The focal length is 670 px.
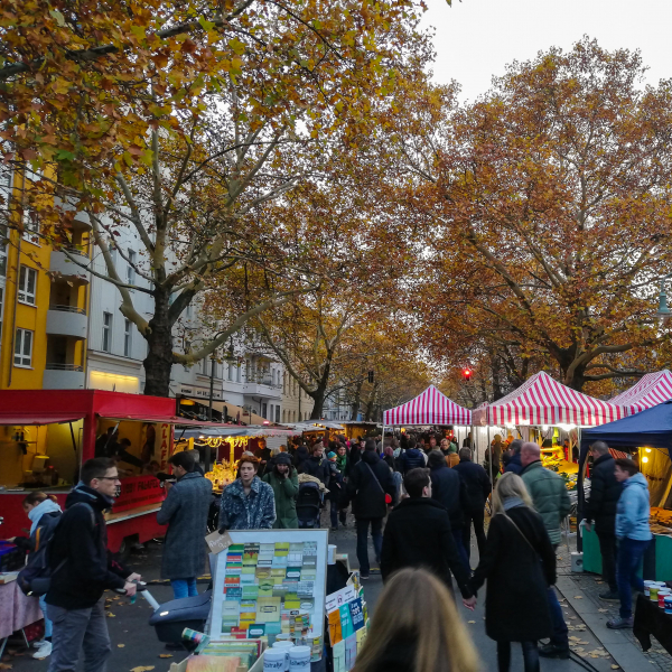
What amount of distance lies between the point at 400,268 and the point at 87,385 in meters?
17.6

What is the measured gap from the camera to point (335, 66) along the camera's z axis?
1062 centimetres

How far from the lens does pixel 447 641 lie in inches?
86.0

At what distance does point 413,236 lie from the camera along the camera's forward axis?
24.0m

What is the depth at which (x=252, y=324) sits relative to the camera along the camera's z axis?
32.5 metres

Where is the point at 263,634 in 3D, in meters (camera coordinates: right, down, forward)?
(-0.53, 2.20, 4.94)

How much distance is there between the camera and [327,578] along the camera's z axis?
5770 mm

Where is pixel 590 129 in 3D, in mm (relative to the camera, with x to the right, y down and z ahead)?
(9334, -7570, 24531)

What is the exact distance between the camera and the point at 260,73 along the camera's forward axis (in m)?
10.5

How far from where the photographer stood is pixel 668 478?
11.8 meters

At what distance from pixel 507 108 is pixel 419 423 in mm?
12892

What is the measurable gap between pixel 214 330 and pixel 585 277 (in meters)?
23.8

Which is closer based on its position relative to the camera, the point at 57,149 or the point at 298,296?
the point at 57,149

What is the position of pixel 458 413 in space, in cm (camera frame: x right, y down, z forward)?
(365, 231, 1991)

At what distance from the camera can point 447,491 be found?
891cm

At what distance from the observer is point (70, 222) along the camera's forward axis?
375 inches

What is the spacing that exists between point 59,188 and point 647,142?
68.9ft

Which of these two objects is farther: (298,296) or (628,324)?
(298,296)

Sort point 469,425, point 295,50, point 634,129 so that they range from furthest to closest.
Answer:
1. point 634,129
2. point 469,425
3. point 295,50

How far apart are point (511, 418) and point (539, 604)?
9.53 meters

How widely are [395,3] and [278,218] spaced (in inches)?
500

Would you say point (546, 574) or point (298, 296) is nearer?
point (546, 574)

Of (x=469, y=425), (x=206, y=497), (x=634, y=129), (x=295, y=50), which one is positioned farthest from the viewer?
(x=634, y=129)
